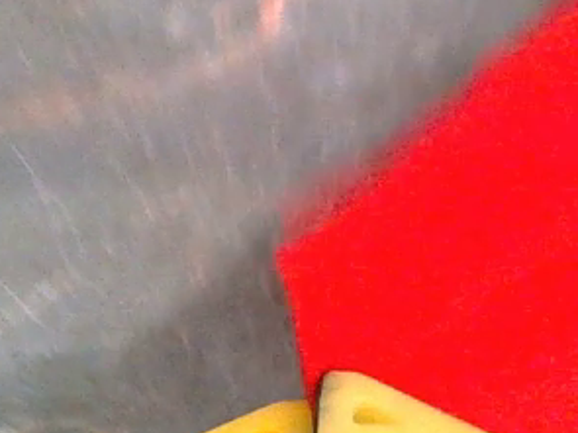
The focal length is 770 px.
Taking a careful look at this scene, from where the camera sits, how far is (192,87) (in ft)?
0.74

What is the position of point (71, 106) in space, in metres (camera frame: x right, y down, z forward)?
(-0.061, -0.031, 0.215)

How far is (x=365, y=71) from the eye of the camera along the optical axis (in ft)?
0.80

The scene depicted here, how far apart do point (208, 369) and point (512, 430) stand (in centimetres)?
8.6

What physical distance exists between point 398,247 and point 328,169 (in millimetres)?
31

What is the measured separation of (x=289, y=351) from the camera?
219mm

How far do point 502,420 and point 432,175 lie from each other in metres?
0.07

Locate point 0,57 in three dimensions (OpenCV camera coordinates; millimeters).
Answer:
(-80, -44, 211)

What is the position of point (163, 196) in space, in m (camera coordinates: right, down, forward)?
(-0.035, -0.006, 0.217)

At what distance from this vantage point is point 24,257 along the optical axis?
203 mm

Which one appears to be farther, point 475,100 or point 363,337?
point 475,100

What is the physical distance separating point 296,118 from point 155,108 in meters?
0.04

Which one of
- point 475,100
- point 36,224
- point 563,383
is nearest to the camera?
point 36,224

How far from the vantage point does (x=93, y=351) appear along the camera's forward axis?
0.20 meters

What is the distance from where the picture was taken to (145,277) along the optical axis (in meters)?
0.21

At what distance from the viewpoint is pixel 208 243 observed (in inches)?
8.59

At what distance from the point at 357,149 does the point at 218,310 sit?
6.5 cm

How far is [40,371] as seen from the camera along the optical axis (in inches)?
7.85

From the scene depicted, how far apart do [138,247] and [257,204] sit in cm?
3.6

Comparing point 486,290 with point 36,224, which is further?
point 486,290

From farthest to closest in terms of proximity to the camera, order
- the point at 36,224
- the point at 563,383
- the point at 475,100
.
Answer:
the point at 475,100
the point at 563,383
the point at 36,224

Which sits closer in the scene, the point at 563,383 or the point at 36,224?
the point at 36,224

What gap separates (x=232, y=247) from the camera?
220mm
